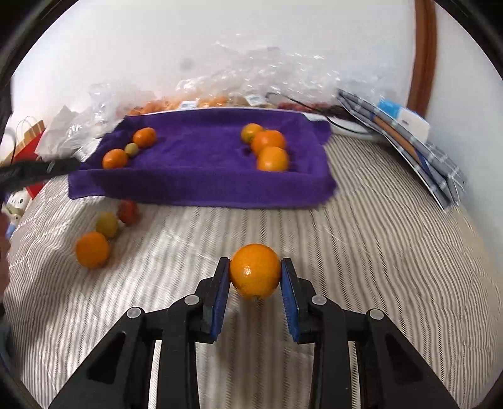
<question>Is the orange at (255, 269) farther from the camera than the green fruit at (107, 225), or is it the other way around?</question>
<answer>The green fruit</answer>
<question>What's the 3D distance the green fruit at (107, 225) to the purple towel-lined tray at (192, 139)? A rough figure will do.</question>
<answer>20 cm</answer>
<question>In the real world, how wide is the orange at (255, 269)? A rough figure will do.</question>
<answer>3 cm</answer>
<question>Need depth of the purple towel-lined tray at (192, 139) from the camera. A rough figure will do.</question>
<answer>29 cm</answer>
